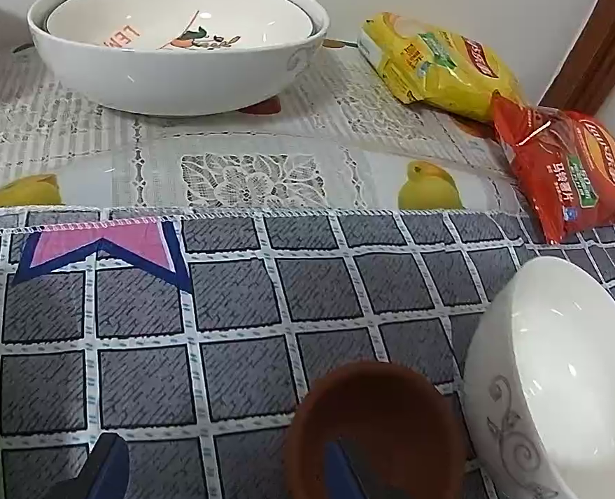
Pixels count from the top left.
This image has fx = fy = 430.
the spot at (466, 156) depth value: 13.2 inches
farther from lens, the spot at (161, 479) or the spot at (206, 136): The spot at (206, 136)
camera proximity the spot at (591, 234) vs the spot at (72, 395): The spot at (72, 395)
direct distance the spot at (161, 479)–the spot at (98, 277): 3.6 inches
